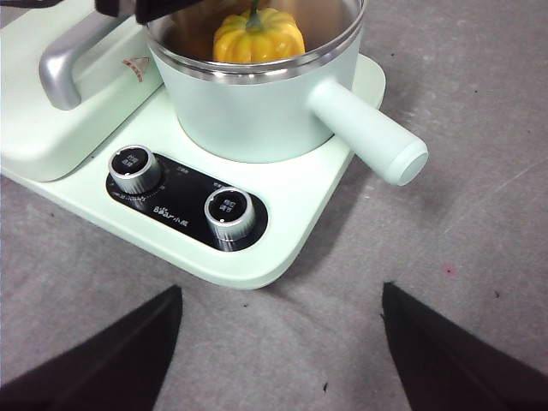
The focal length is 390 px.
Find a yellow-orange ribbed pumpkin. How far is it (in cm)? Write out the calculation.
Location: (258, 36)
Edge pixels: (216, 31), (300, 31)
Apparent size = 300 − 216 = 84 px
Actual size ≈ 7.0 cm
Depth = focal length × actual size ÷ apparent size = 390 × 7.0 ÷ 84 = 32.5 cm
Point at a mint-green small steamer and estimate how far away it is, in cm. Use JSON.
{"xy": [258, 110], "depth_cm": 25.7}
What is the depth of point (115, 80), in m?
0.316
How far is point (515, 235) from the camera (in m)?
0.322
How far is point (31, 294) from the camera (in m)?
0.311
